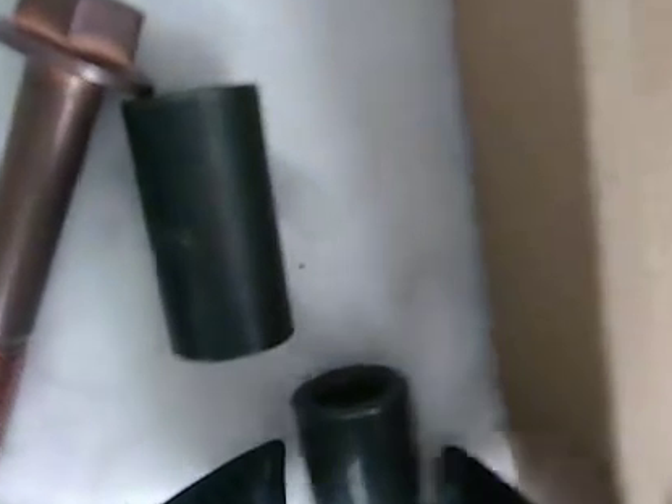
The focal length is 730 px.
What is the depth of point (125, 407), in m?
0.113
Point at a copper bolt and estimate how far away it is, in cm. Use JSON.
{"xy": [31, 225], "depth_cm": 9.5}
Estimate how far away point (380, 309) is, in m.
0.115
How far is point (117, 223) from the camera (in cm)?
10.4
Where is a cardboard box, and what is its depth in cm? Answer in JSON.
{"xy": [601, 209], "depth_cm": 7.9}
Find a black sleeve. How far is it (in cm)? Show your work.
Pixel: (354, 449)
Edges: (314, 495), (419, 475)
Size in the image = √((419 - 314)² + (495 - 475)²) = 107 px
Physical size ≈ 1.7 cm
Depth = focal length · physical size / size in the image = 730 · 1.7 / 107 = 11.6 cm
